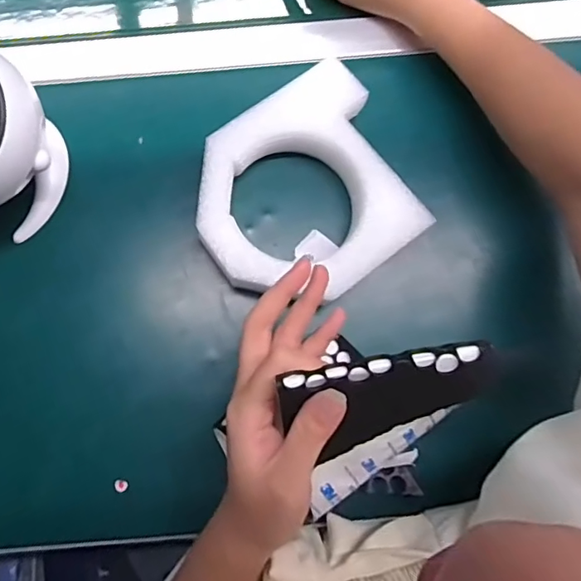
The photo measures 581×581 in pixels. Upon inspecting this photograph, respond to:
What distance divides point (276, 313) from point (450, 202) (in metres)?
0.201

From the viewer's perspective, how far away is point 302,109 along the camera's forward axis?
363 millimetres

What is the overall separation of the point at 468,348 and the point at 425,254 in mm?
162

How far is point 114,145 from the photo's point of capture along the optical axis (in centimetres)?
38.4

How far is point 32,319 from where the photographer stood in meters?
0.365

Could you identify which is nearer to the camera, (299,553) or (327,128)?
(299,553)

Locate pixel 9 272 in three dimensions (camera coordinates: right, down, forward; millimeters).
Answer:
(-221, -17, 364)

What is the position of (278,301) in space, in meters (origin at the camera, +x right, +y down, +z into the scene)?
(-0.010, 0.001, 0.286)

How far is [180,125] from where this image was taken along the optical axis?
391mm

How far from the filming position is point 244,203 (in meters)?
0.386

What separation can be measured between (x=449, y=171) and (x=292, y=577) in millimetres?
299

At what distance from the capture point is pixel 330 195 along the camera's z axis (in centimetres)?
40.0

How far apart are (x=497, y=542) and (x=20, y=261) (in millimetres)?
368

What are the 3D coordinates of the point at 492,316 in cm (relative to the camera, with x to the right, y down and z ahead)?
(14.1, 1.0, 40.2)

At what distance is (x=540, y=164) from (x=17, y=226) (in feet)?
1.285

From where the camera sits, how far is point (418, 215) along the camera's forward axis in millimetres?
364

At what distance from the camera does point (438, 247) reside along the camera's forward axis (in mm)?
408

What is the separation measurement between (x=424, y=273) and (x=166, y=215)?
20.5cm

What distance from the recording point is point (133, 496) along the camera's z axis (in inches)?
13.76
